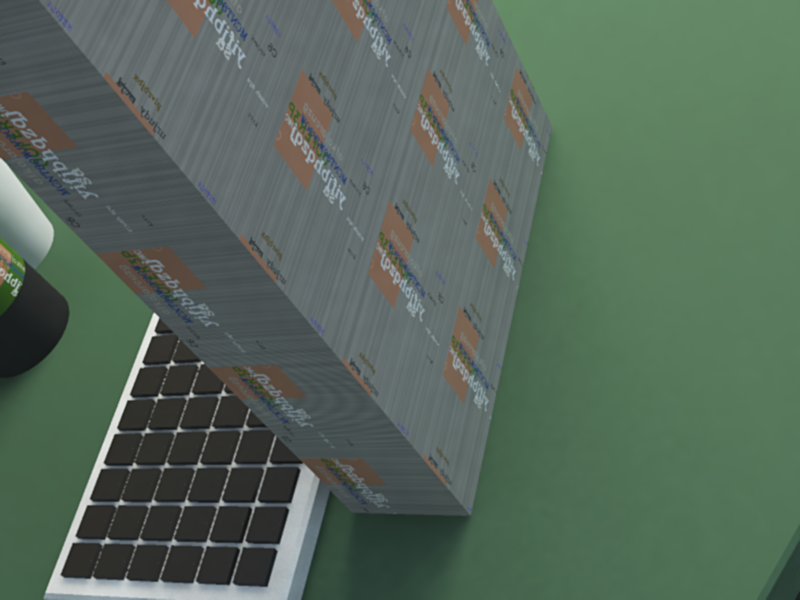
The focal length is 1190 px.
closer to camera (the spot at pixel (x=663, y=134) vs the spot at pixel (x=410, y=135)) = spot at pixel (x=410, y=135)
camera-to-spot at pixel (x=365, y=351) distance (centimetres) = 41.9
farther item, the spot at pixel (x=293, y=396) vs the spot at pixel (x=524, y=287) = spot at pixel (x=524, y=287)
measured depth of the spot at pixel (x=569, y=73) (centimetres) = 62.0
distance from camera to the spot at pixel (x=582, y=516) (centimetres) = 46.7
est. distance the spot at pixel (x=569, y=73) to the spot at pixel (x=410, y=135) (centimetres) = 18.9
true distance the spot at pixel (x=293, y=396) to the spot at pixel (x=663, y=134) (centimetres) = 24.0
